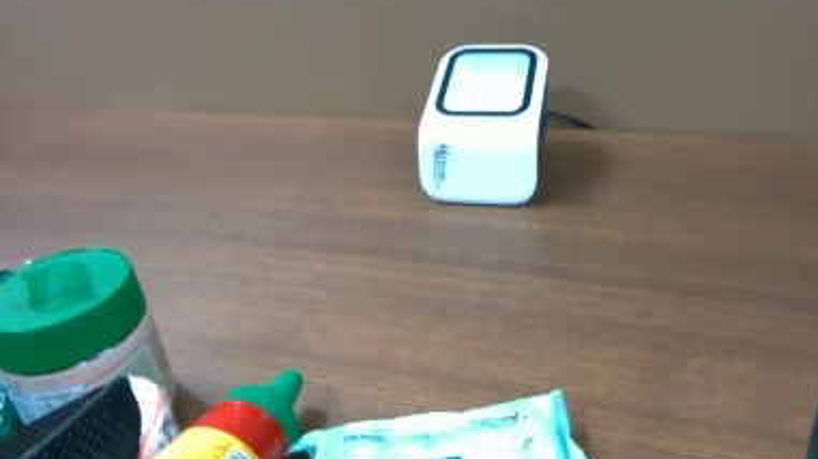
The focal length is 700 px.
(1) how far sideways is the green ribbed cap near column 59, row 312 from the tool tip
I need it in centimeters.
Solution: 18.0cm left
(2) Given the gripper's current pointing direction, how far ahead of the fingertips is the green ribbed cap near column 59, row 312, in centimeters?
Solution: approximately 17.1cm
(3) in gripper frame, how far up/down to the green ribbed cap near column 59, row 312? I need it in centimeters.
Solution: 10.9cm down
